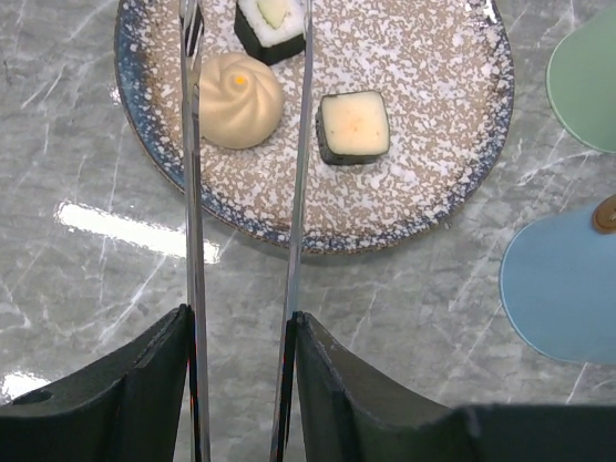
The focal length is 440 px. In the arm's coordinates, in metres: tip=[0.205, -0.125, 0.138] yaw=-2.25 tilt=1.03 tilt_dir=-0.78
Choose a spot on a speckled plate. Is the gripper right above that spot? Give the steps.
Speckled plate: at (437, 58)
Spot straight below the gripper: (217, 324)
Gap right in the image ≈ 0.152 m
Gap up in the image ≈ 0.195 m
Image right, in the arm's axes = (cos(yaw), sin(yaw)) = (cos(-2.25), sin(-2.25)) = (-0.628, -0.778)
Image up, in the arm's axes = (-sin(yaw), cos(yaw)) = (0.778, -0.628)
Move = gap right * image right + gap up * image up = 0.152 * (-0.628, -0.778) + 0.195 * (0.778, -0.628) = (0.056, -0.241) m
Goal = tip + move = (0.205, -0.125) + (0.056, -0.241) = (0.261, -0.366) m
Distance to move = sqrt(0.056^2 + (-0.241)^2) = 0.247 m
Lined up (within 0.02 m)? 0.247 >= 0.02, so no
